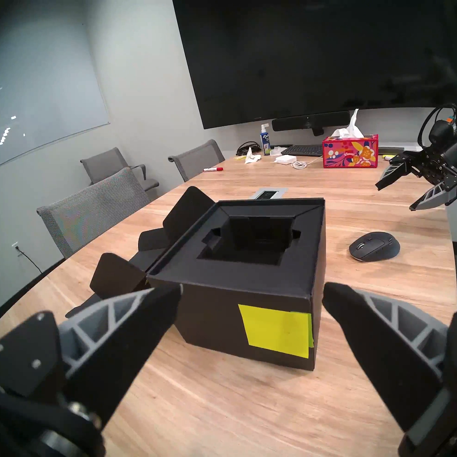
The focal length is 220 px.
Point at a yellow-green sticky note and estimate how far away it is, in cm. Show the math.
Pixel: (277, 334)
Opposite edges: (244, 327), (312, 336)
Size in pixels = √((312 - 244)² + (336 - 327)²) = 69 px
Actual size ≈ 8.0 cm
Depth = focal length × actual size / size in pixels = 220 × 8.0 / 69 = 25.5 cm
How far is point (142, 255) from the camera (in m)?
0.617
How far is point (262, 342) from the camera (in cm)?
26.7
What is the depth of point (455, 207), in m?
1.195
